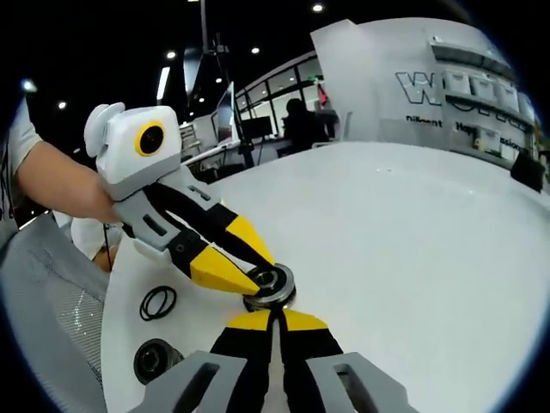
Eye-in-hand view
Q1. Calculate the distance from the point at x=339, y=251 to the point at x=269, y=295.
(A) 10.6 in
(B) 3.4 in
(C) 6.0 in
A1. (B)

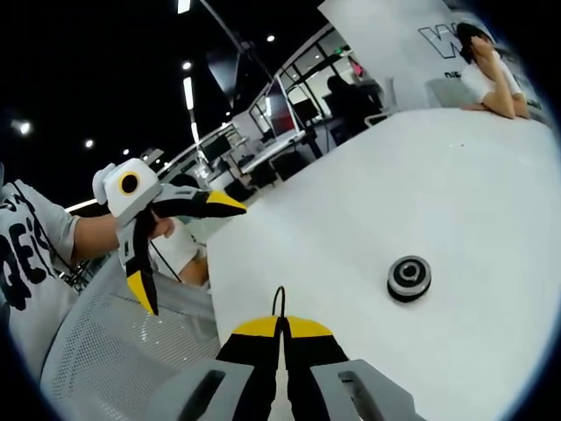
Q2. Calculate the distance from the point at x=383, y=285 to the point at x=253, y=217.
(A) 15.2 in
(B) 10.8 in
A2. (A)

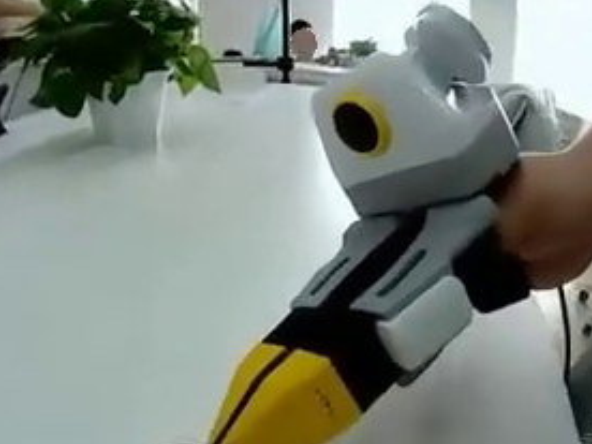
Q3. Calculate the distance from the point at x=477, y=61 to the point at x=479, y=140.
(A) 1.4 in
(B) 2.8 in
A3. (A)

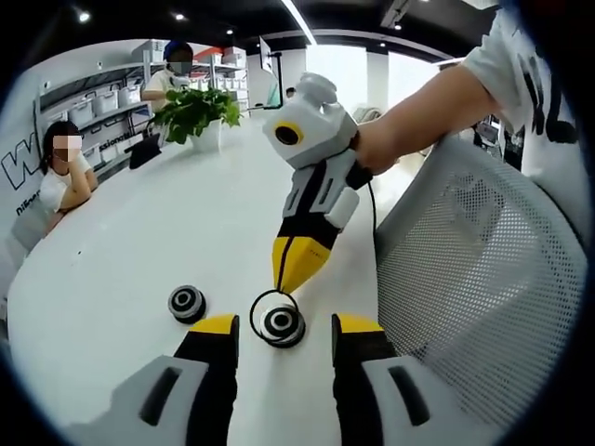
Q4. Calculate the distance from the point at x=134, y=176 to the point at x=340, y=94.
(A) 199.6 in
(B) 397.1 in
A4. (A)

